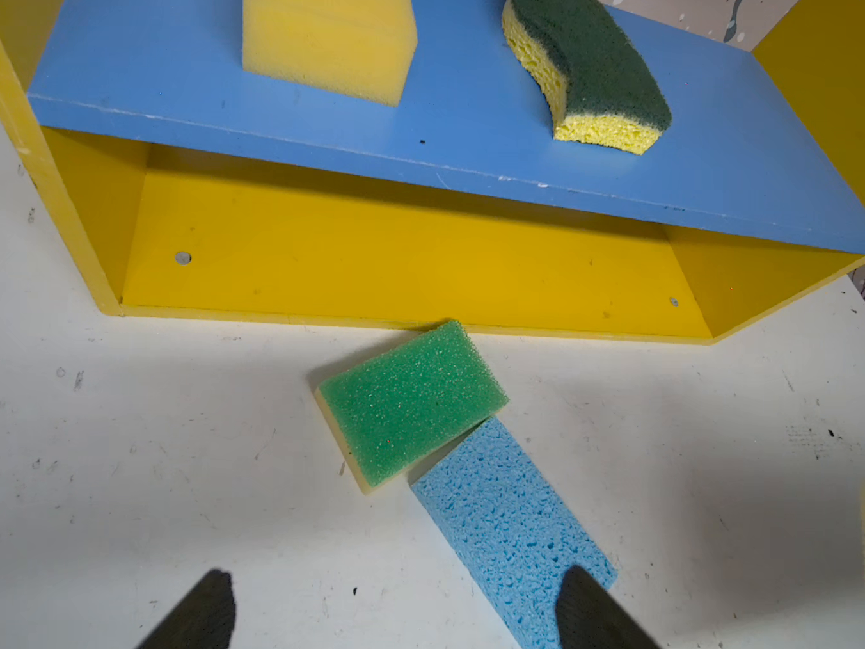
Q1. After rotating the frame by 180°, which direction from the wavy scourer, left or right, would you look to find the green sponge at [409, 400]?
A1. Right.

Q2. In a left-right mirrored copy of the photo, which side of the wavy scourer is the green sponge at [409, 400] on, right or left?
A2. Right.

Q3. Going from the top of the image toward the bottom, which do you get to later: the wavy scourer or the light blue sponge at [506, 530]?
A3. The light blue sponge.

